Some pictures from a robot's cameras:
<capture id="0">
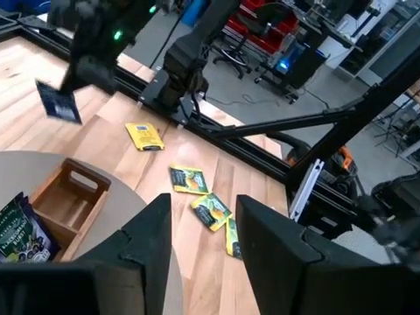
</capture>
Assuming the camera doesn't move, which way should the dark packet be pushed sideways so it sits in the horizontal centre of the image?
right
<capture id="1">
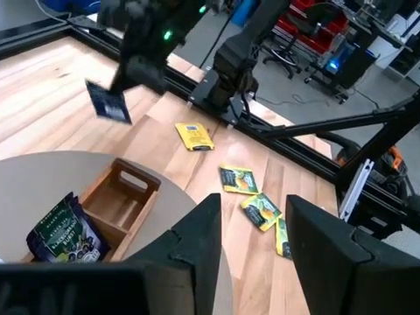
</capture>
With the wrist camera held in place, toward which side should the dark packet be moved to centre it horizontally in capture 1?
right
